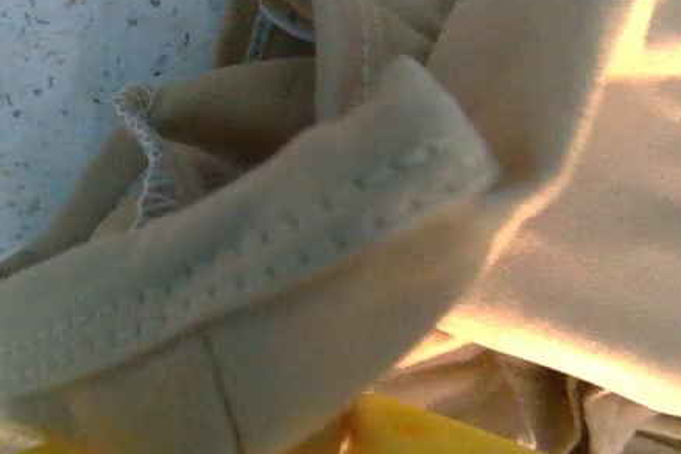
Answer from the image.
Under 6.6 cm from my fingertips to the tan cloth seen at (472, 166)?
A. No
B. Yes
B.
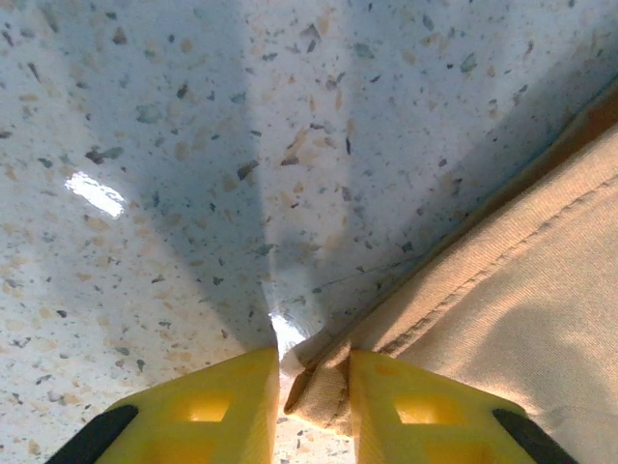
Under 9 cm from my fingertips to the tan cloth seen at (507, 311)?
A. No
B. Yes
B.
